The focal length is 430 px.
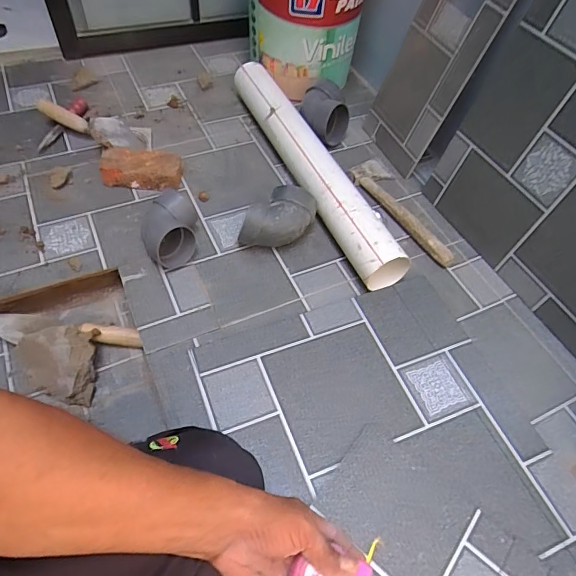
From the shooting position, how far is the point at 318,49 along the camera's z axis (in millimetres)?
1062

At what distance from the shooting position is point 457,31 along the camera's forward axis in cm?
85.1

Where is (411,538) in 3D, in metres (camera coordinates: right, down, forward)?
(0.158, 0.320, 0.554)

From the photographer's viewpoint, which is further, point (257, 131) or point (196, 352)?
point (257, 131)

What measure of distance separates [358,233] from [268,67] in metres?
0.624

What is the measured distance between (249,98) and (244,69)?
0.096 metres

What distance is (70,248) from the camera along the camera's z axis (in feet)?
2.638

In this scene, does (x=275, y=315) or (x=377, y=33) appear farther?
(x=377, y=33)

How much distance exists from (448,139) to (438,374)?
50.5 cm

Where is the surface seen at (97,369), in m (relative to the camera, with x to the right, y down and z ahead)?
(-0.330, 0.142, 0.753)

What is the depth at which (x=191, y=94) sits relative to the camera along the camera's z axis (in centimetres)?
113.7

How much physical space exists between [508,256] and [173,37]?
1083 millimetres

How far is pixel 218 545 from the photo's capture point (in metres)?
0.374

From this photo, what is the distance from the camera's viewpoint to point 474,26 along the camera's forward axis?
2.699ft

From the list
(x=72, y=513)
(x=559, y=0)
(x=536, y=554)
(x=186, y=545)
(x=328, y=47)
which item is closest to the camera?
(x=72, y=513)

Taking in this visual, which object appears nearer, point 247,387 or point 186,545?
point 186,545

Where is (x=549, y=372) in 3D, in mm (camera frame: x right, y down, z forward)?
(445, 143, 738)

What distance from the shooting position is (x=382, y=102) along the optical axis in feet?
3.378

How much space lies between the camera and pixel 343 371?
69.1 centimetres

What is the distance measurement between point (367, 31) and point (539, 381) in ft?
3.542

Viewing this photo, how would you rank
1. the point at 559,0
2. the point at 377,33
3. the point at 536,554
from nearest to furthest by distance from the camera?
the point at 536,554 < the point at 559,0 < the point at 377,33

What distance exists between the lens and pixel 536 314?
806mm

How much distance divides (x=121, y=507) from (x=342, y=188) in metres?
0.658
